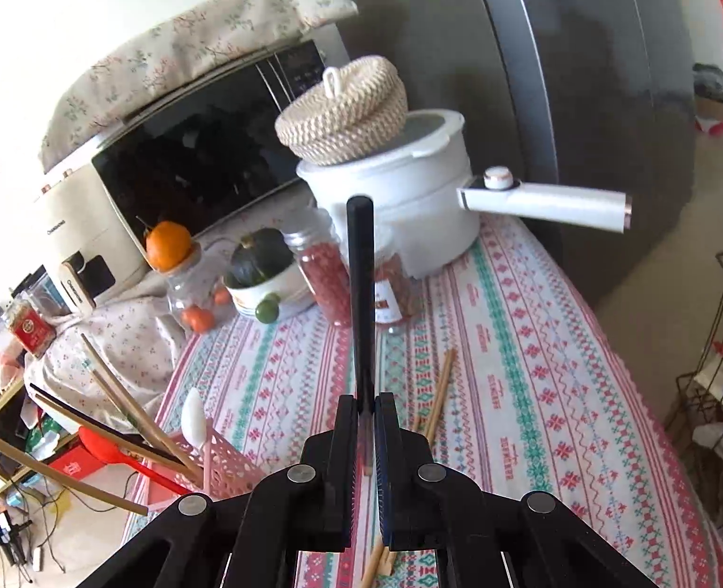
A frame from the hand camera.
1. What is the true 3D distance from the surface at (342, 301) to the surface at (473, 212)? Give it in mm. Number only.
220
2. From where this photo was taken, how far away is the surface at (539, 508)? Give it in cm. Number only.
5.4
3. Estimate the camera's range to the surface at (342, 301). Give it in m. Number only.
0.431
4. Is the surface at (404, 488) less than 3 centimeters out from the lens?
No.
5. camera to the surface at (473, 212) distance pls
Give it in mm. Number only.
456
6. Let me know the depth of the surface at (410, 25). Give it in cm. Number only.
52.1
